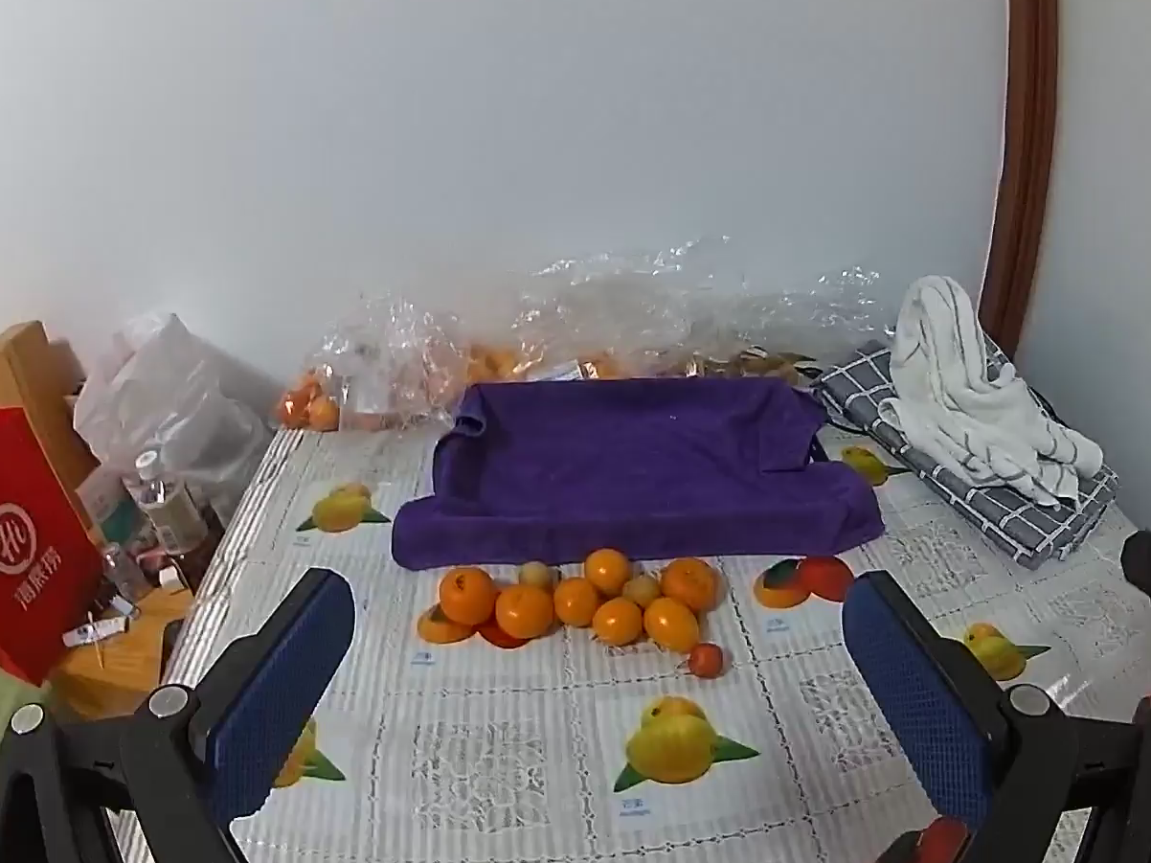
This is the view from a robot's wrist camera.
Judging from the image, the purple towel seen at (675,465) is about 34.1 centimeters long.
